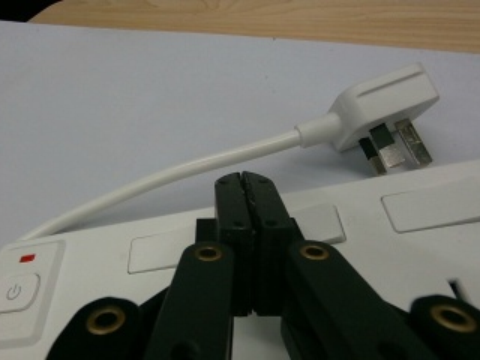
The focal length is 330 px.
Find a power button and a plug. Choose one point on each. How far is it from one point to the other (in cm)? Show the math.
Power button: at (17, 288), depth ~ 11.9 cm
Plug: at (377, 108), depth ~ 12.1 cm
Offset in the image plane ~ 14.9 cm
Depth offset = 12.1 - 11.9 = 0.2 cm
Distance = sqrt(offset in the image plane**2 + depth offset**2) = sqrt(14.9**2 + 0.2**2) = 14.9 cm
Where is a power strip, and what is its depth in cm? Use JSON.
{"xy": [429, 228], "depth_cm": 9.6}
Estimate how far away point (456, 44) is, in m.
0.209
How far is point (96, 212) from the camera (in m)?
0.154
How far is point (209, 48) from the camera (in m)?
0.241
